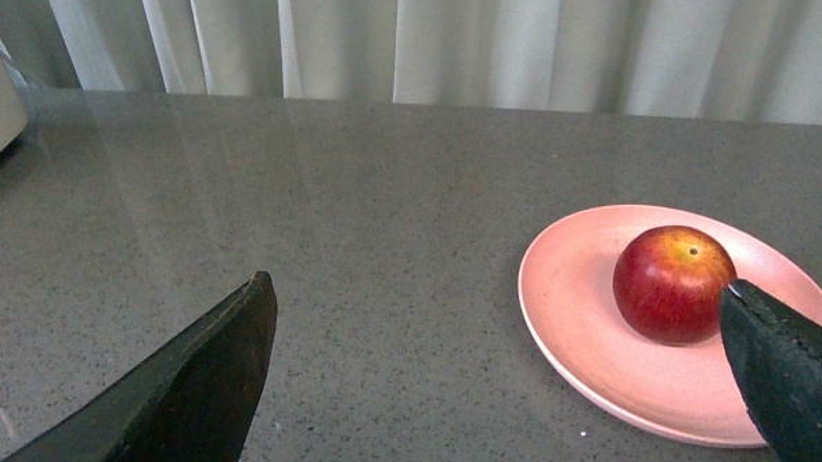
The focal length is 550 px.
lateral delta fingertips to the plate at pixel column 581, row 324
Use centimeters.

right 9.4 cm

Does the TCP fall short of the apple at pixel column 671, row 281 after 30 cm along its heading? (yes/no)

no

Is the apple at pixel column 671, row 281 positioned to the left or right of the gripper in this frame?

right

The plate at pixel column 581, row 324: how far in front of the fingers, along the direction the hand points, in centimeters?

21.9 cm

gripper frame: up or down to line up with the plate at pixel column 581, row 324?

down

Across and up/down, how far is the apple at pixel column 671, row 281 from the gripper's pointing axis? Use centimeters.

right 14.0 cm; down 16.5 cm

